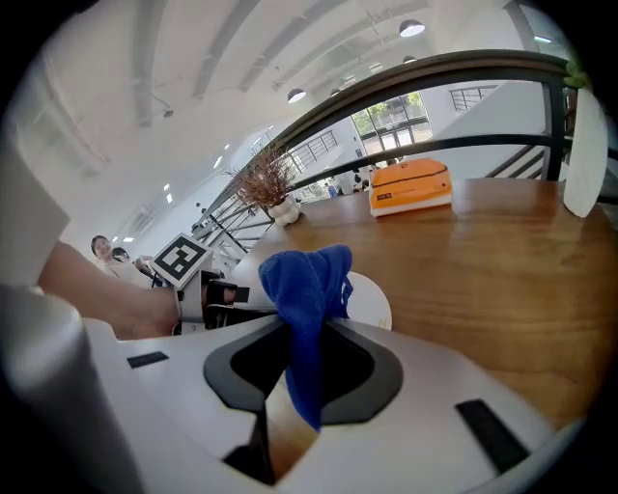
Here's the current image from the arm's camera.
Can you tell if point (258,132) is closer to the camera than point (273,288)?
no
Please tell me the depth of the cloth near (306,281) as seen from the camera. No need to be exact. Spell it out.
ten centimetres
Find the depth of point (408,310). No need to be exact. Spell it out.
fifteen centimetres
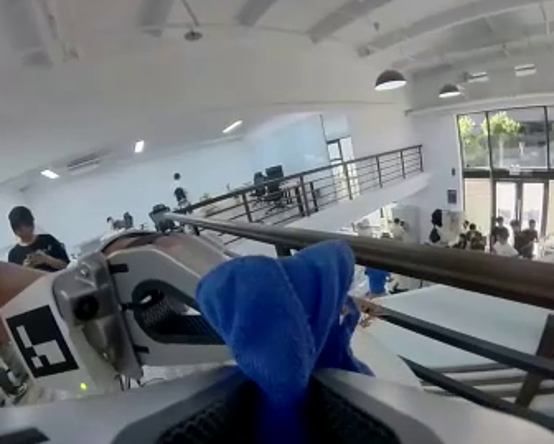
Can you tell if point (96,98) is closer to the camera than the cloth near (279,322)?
no
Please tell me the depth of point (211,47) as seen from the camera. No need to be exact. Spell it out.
three hundred seventy-seven centimetres
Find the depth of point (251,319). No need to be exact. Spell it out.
nine centimetres
